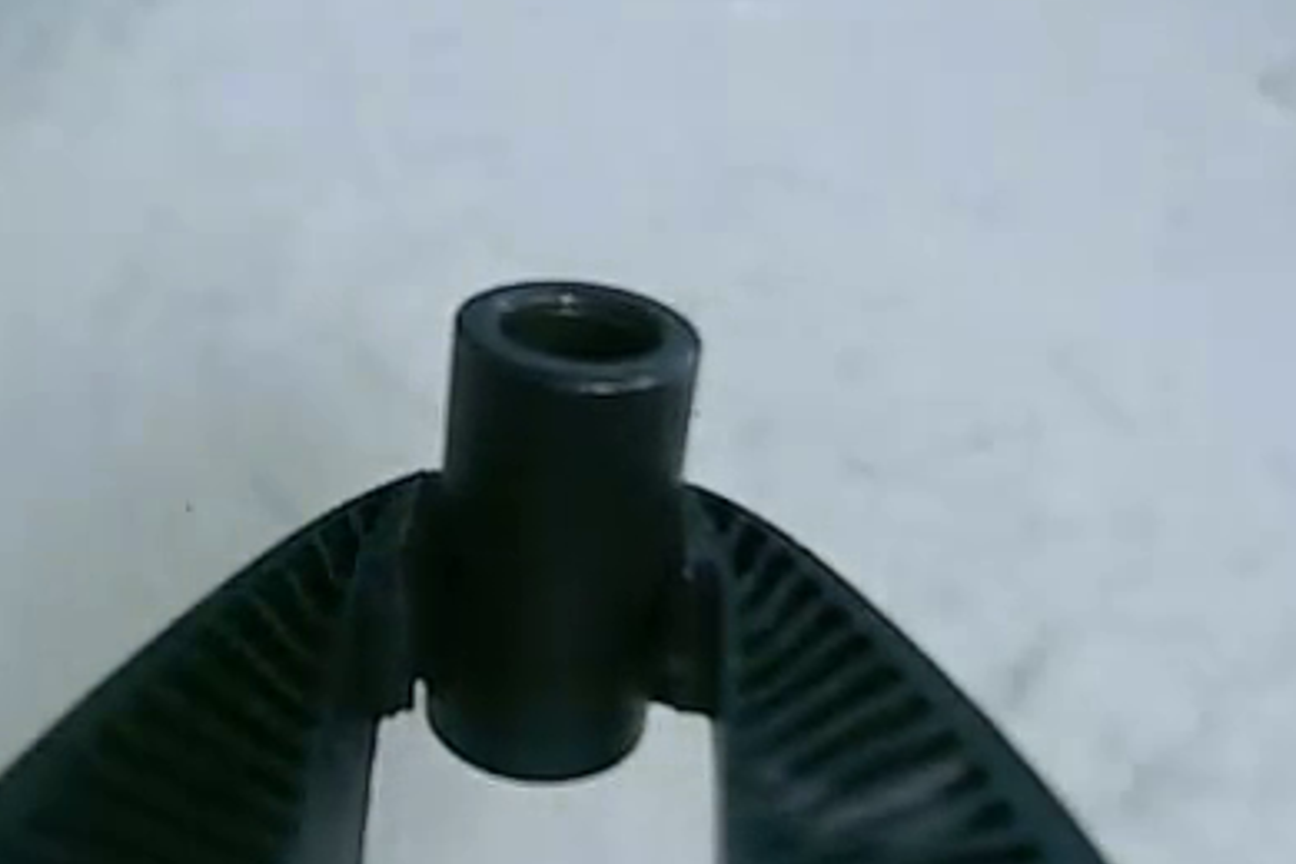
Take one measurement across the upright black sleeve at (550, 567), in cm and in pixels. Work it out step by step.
Physical size ~ 4.1 cm
Edges: (524, 780), (585, 285)
Size in the image = sqrt((585 - 524)**2 + (780 - 285)**2) = 499 px
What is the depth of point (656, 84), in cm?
32.9
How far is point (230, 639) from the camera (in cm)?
10.6
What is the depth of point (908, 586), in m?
0.255
